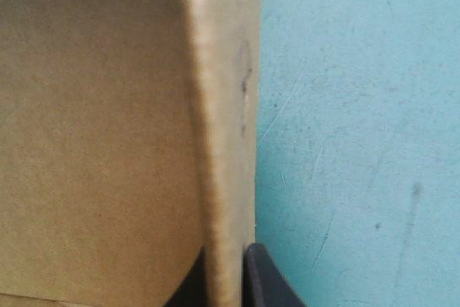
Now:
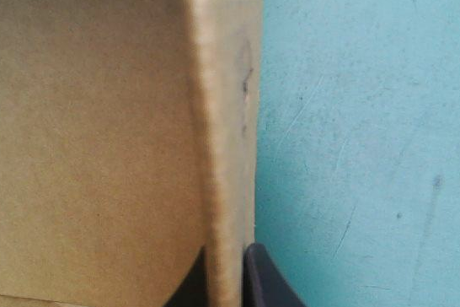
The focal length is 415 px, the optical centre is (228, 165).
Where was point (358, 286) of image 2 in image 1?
[337, 300]
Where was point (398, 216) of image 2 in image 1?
[377, 226]
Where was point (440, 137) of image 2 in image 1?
[418, 144]
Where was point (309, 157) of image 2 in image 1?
[285, 166]
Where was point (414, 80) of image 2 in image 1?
[391, 85]
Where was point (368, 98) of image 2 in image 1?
[344, 104]
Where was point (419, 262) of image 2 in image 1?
[400, 274]
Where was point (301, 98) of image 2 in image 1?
[275, 105]
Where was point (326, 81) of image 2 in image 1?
[301, 87]
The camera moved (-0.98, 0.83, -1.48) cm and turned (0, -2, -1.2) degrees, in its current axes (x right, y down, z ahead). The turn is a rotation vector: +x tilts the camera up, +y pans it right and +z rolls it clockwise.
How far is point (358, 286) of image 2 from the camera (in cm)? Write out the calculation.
Same point in image 1: (337, 300)
Lens distortion: small
With the camera's turn undone = (337, 300) rotated by (0, 2, 1.2) degrees = (350, 304)
Parallax in y = 304 − 286 = 18 px
Pixels from centre = 304 − 165 = 139 px
Depth = (focal length × move down − pixels from centre × move ahead) ÷ parallax = (415 × 0.83 − 139 × (-1.48)) ÷ 18 = (344.45 − (-205.72)) ÷ 18 = 550.17 ÷ 18 = 30.6 cm
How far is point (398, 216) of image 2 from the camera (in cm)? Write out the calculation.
Same point in image 1: (377, 226)
Lens distortion: small
With the camera's turn undone = (377, 226) rotated by (0, 2, 1.2) degrees = (392, 230)
Parallax in y = 230 − 216 = 14 px
Pixels from centre = 230 − 165 = 65 px
Depth = (focal length × move down − pixels from centre × move ahead) ÷ parallax = (415 × 0.83 − 65 × (-1.48)) ÷ 14 = (344.45 − (-96.2)) ÷ 14 = 440.65 ÷ 14 = 31.5 cm
